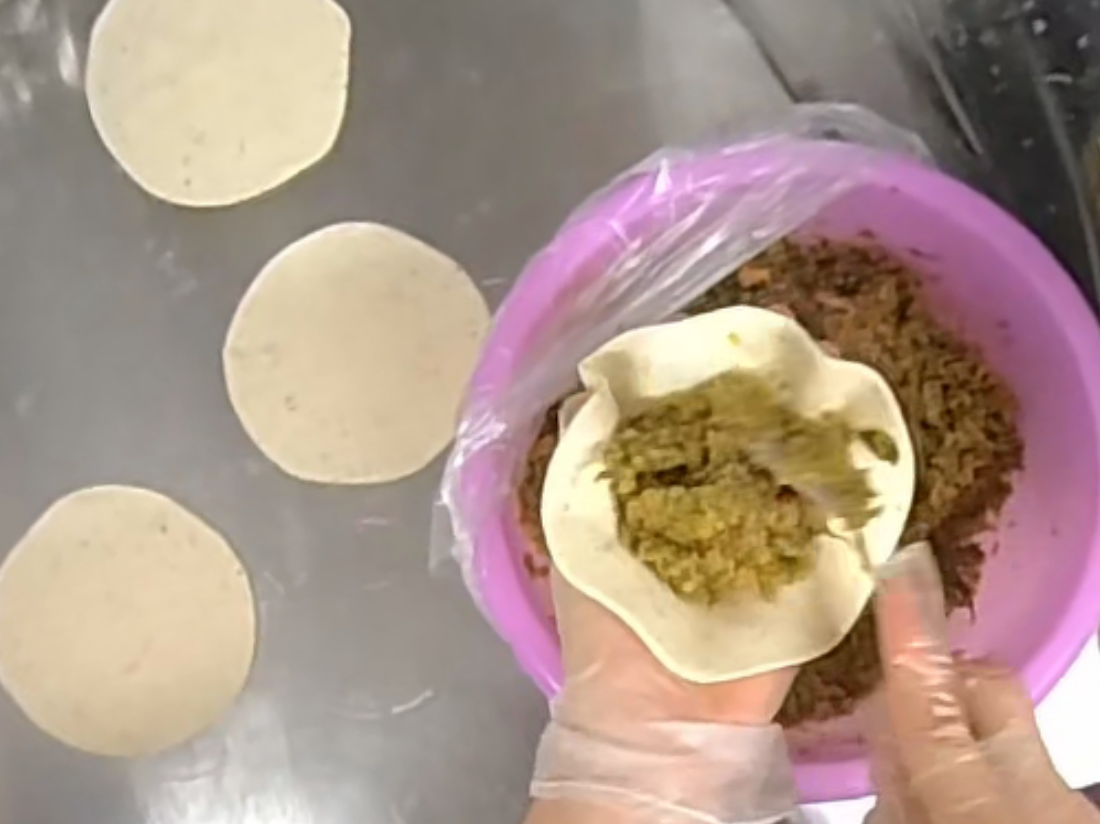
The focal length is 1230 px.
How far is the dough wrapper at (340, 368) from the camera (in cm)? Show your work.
Edges: (221, 353), (480, 353)
True size ≈ 13.4 cm
Apparent size = 480 − 221 = 259 px
Distance from the camera = focal length × true size / apparent size = 1230 × 13.4 / 259 = 63.6 cm
